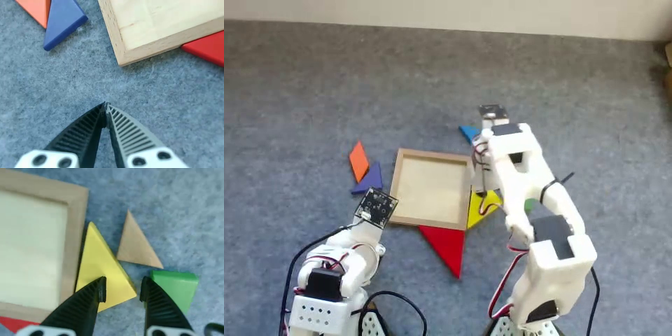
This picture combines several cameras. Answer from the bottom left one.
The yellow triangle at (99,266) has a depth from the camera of 0.114 m.
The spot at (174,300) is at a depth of 0.123 m.
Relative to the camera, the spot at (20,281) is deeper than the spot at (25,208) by 0.027 m.
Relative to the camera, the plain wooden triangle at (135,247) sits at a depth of 0.105 m.
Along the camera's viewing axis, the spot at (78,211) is 0.097 m out.
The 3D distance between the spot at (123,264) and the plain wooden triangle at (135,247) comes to 0.023 m.
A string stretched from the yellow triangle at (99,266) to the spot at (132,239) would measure 0.031 m.
